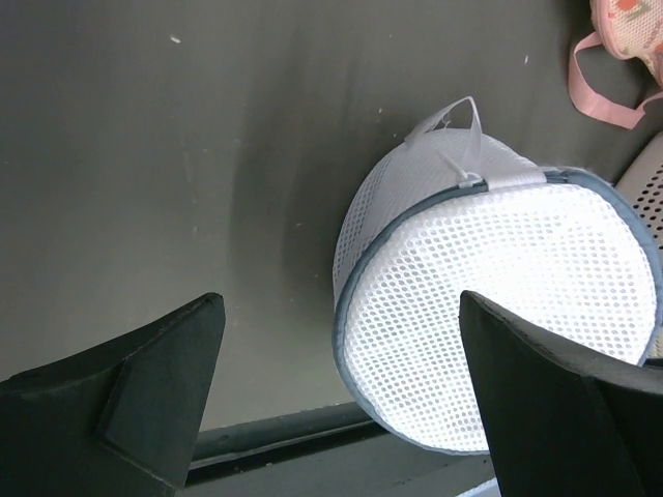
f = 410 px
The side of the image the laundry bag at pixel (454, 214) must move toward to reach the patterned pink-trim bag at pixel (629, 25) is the right.
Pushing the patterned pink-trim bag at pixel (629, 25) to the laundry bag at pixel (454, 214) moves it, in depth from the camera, closer
